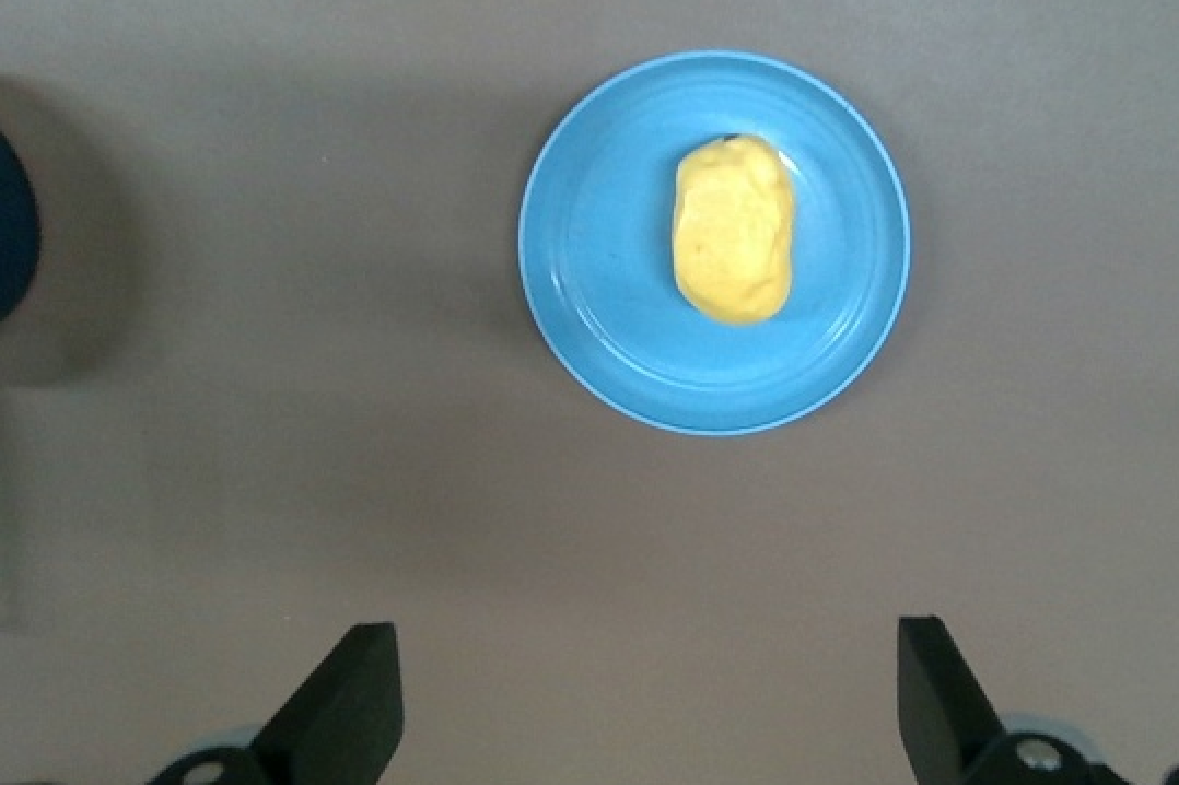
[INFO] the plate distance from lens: 44.6 cm
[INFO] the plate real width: 19.7 cm
